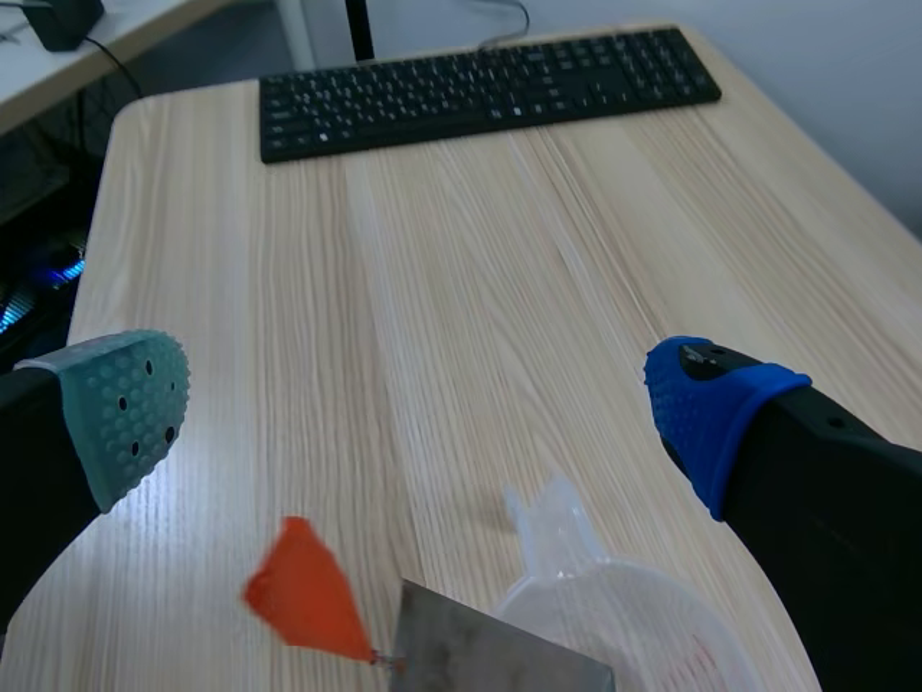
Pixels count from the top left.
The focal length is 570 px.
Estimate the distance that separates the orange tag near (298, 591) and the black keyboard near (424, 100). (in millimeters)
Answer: Roughly 418 mm in a straight line.
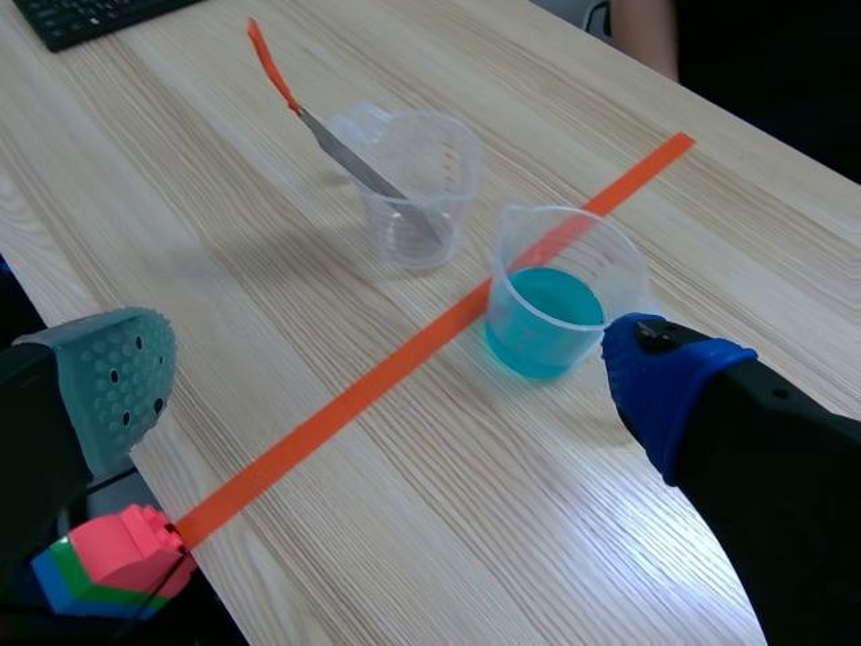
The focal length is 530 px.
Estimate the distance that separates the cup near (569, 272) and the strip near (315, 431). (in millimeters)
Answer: Roughly 205 mm in a straight line.
